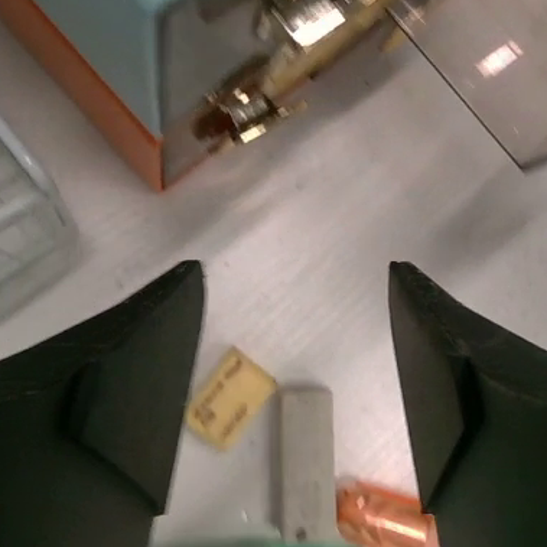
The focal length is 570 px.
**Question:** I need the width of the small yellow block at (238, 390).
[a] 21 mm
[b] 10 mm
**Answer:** [a]

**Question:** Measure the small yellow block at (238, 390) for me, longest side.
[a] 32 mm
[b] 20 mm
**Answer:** [a]

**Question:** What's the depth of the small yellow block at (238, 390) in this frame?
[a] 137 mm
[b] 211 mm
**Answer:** [b]

